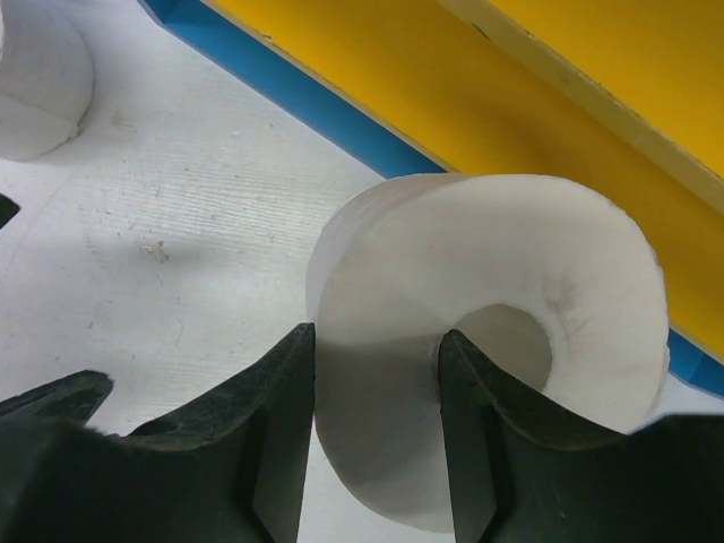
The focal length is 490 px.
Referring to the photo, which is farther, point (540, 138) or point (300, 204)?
point (300, 204)

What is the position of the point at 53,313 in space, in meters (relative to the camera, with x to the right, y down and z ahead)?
(-0.227, 0.031, 0.371)

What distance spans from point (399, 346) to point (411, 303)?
0.041 ft

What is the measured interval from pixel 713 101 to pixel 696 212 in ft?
0.546

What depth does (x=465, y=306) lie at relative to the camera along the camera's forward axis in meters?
0.135

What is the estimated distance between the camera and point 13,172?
1.195 feet

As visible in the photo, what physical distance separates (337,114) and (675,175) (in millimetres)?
276

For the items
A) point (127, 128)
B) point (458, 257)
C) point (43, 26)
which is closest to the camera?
point (458, 257)

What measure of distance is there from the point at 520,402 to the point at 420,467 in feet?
0.230

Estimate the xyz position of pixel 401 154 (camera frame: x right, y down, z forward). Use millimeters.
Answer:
(30, -87, 366)

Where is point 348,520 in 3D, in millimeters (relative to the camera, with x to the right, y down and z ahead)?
(-10, 199, 392)

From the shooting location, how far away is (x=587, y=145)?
0.239 m

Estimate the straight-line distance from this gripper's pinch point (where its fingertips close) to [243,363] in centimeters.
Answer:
25.6

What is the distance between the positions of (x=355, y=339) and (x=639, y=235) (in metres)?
0.086

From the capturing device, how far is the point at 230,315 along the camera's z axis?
0.378m

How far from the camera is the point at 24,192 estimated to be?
36.5 cm

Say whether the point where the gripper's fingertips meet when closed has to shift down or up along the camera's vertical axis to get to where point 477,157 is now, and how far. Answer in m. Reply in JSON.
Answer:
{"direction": "up", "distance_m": 0.074}

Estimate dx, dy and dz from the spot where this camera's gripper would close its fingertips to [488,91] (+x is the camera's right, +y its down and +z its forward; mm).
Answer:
(57, -106, 86)

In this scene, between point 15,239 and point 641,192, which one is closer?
point 641,192

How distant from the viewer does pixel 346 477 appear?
14.2 centimetres

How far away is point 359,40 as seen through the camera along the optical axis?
9.10 inches

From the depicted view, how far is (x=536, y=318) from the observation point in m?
0.137

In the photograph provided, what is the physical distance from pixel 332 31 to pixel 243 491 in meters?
0.217

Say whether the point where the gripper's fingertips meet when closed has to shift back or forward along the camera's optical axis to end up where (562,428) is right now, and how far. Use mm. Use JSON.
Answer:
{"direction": "back", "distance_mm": 79}

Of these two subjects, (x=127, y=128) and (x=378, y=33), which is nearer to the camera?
(x=378, y=33)

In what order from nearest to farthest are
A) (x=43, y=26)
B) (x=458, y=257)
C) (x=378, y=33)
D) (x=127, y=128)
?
(x=458, y=257), (x=378, y=33), (x=43, y=26), (x=127, y=128)

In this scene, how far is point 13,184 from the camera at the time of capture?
0.365m
